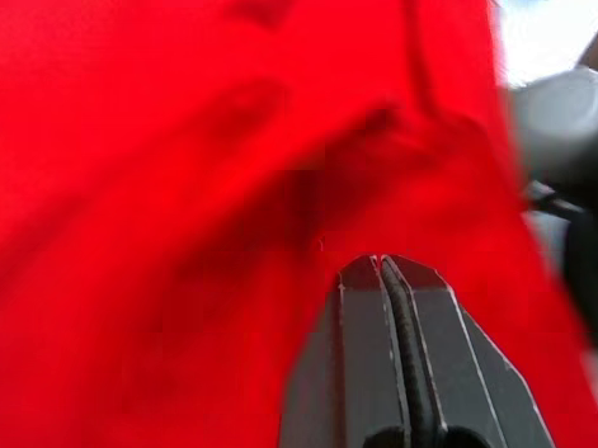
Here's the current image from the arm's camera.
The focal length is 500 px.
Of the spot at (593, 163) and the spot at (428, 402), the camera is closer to the spot at (428, 402).
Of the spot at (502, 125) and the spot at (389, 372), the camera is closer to the spot at (389, 372).
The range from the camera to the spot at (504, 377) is 2.5 inches.
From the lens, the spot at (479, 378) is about 2.4 inches away.
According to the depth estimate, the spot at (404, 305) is 2.8 inches from the camera.
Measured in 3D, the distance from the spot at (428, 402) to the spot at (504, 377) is 0.5 inches.
